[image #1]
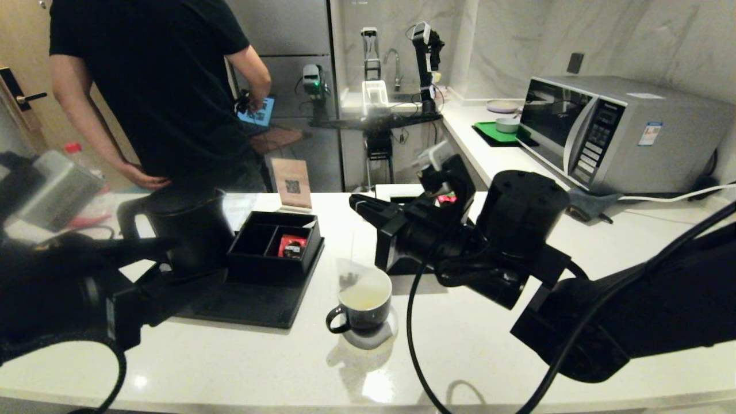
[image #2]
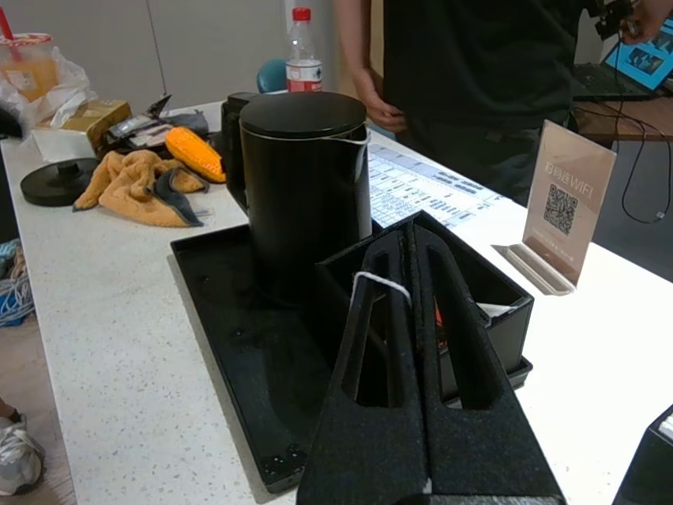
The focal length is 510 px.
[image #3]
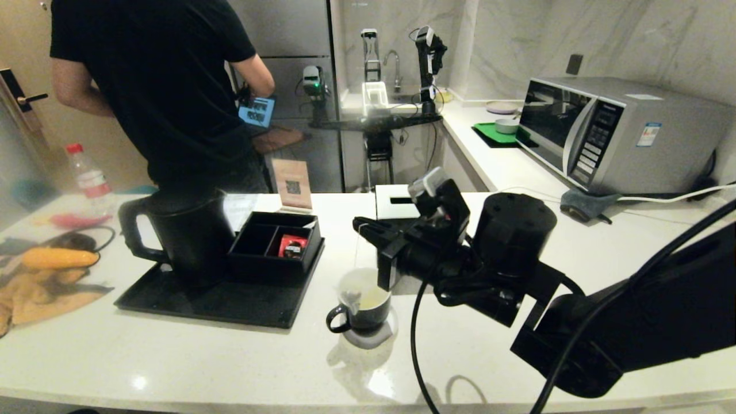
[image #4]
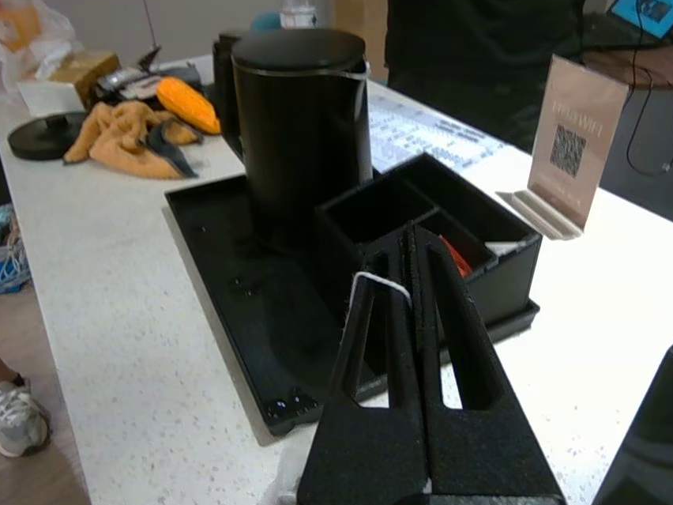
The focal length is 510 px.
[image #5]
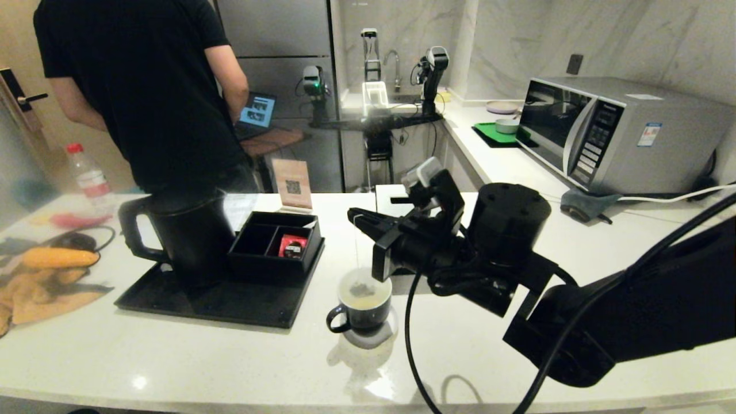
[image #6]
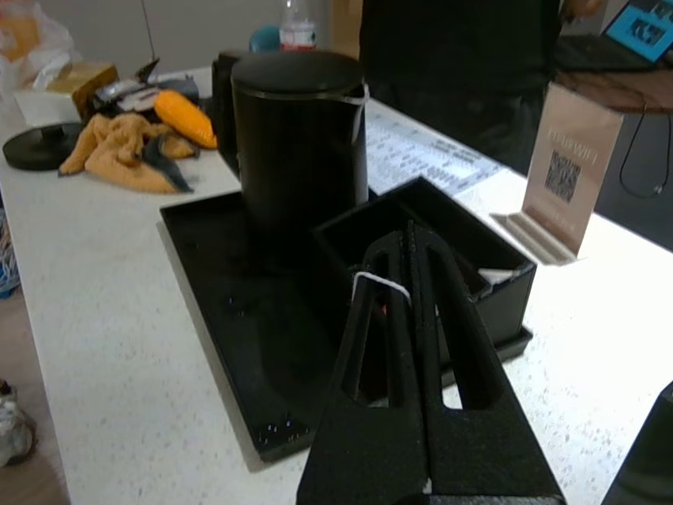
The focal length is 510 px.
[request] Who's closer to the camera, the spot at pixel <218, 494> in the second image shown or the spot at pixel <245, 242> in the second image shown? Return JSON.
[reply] {"estimate": "spot at pixel <218, 494> in the second image shown"}
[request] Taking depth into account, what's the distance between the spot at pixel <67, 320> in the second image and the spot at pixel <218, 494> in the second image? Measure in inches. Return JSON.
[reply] {"estimate_in": 11.5}
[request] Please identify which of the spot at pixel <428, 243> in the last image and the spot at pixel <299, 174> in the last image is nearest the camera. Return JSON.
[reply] {"estimate": "spot at pixel <428, 243> in the last image"}
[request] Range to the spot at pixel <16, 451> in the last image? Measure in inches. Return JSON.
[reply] {"estimate_in": 54.8}
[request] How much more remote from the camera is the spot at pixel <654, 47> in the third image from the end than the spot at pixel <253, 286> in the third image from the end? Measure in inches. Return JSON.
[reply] {"estimate_in": 25.9}
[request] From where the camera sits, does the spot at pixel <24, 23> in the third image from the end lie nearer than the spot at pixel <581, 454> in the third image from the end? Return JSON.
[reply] {"estimate": false}
